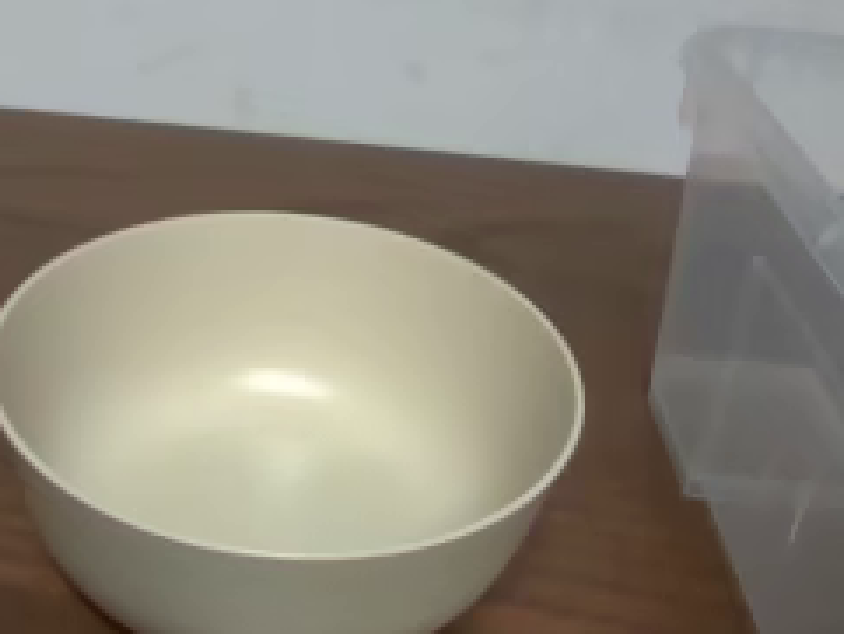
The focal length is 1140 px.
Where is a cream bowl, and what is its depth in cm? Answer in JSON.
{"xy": [285, 394], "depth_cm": 40.0}
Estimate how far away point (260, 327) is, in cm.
39.7
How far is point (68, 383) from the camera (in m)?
0.35
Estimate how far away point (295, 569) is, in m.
0.26
